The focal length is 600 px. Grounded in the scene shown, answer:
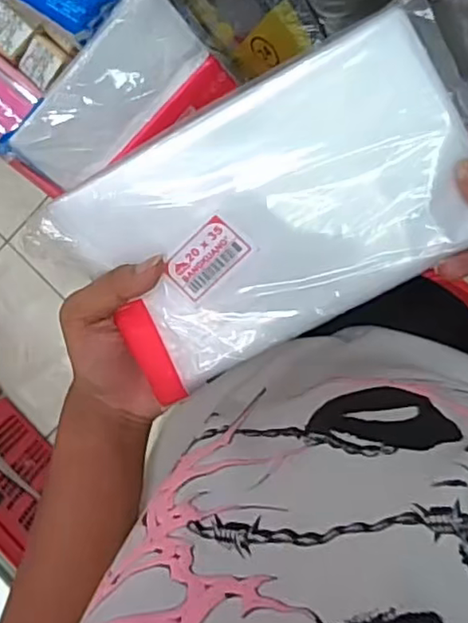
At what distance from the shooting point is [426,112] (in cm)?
31.3

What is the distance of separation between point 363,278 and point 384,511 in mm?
114

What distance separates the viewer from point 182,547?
0.969 ft

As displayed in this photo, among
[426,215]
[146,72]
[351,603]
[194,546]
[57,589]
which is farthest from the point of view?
[146,72]

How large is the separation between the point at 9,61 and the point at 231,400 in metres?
0.49

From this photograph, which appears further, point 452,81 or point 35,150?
point 35,150

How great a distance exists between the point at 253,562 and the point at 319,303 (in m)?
0.13

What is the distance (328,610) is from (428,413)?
15.6 cm

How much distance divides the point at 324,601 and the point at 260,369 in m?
0.20

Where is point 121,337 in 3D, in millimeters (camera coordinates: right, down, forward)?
(-65, 13, 347)

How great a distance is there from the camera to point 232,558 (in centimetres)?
29.3

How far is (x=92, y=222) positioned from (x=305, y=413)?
0.17m

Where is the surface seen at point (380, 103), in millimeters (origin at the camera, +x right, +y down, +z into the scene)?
(76, -110, 314)

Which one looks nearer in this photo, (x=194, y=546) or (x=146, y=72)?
(x=194, y=546)

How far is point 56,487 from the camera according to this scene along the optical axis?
1.243ft

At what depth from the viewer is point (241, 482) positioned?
0.34 metres

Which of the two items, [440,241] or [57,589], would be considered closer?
[440,241]

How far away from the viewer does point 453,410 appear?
38.9cm

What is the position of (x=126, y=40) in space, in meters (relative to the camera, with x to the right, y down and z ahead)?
(-0.107, -0.273, 0.565)

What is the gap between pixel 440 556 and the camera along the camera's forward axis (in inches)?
11.04

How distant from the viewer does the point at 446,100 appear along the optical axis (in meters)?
0.31

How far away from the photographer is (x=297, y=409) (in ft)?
1.28

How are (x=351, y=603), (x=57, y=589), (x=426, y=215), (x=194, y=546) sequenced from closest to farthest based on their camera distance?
1. (x=351, y=603)
2. (x=194, y=546)
3. (x=426, y=215)
4. (x=57, y=589)
